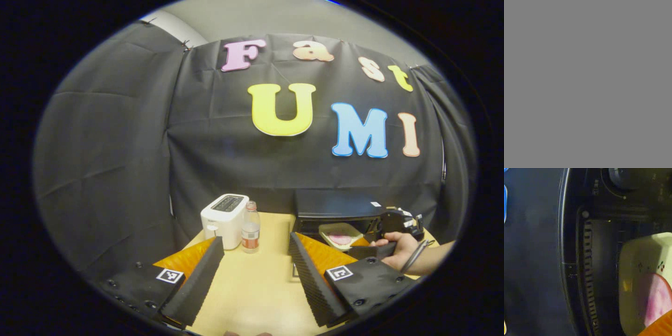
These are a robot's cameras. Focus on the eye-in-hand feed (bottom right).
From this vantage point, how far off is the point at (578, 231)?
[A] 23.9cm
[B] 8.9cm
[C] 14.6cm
C
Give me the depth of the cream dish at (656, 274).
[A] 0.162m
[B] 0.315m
A
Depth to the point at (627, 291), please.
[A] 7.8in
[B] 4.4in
A
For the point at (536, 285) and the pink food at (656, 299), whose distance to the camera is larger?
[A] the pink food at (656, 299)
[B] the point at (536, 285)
B
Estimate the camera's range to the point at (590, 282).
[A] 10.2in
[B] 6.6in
B
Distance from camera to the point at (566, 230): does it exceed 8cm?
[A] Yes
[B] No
A
